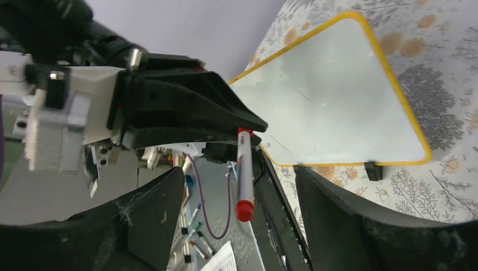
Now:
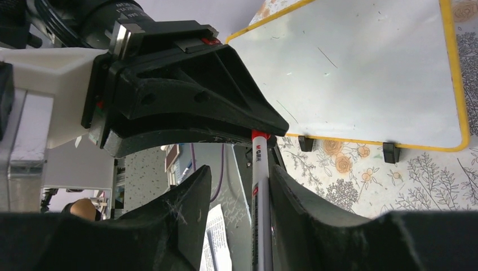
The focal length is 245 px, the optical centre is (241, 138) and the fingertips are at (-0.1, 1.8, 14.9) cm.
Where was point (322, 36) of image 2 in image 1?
[295, 78]
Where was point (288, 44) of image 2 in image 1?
[271, 87]
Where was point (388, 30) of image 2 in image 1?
[342, 69]
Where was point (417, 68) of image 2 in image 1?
[372, 95]
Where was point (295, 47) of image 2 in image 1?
[277, 89]
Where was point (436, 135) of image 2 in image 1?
[404, 151]
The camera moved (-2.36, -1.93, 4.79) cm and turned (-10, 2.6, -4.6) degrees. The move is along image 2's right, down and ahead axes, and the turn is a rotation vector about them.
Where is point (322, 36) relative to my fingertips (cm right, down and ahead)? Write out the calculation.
In image 1: (295, 78)
Lens distortion: small
With the camera's turn undone = (295, 78) rotated by (10, -2.6, 4.6) degrees = (293, 35)
Parallax in x = 293 - 322 = -29 px
Pixels from centre = 293 - 241 = 52 px
Depth = (focal length · move right - pixels from centre · move ahead) / parallax = (245 · (-2.36) - 52 · 4.79) / (-29) = (-578.2 - 249.08) / (-29) = -827.28 / (-29) = 28.5 cm
Right of the camera ≈ 9.5 cm
Down from the camera ≈ -12.0 cm
From the fingertips = (right, down, depth) - fingertips = (9.5, -12.0, 28.5) - (-0.1, 1.8, 14.9) = (9.6, -13.8, 13.6) cm
Would the fingertips close on that exact spot? no
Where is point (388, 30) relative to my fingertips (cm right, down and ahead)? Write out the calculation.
In image 1: (342, 69)
Lens distortion: small
With the camera's turn undone = (342, 69) rotated by (10, -2.6, 4.6) degrees = (342, 30)
Parallax in x = 342 - 388 = -46 px
Pixels from centre = 342 - 241 = 101 px
Depth = (focal length · move right - pixels from centre · move ahead) / parallax = (245 · (-2.36) - 101 · 4.79) / (-46) = (-578.2 - 483.79) / (-46) = -1061.99 / (-46) = 23.1 cm
Right of the camera ≈ 14.2 cm
Down from the camera ≈ -10.3 cm
From the fingertips = (right, down, depth) - fingertips = (14.2, -10.3, 23.1) - (-0.1, 1.8, 14.9) = (14.3, -12.1, 8.2) cm
Would the fingertips close on that exact spot? no
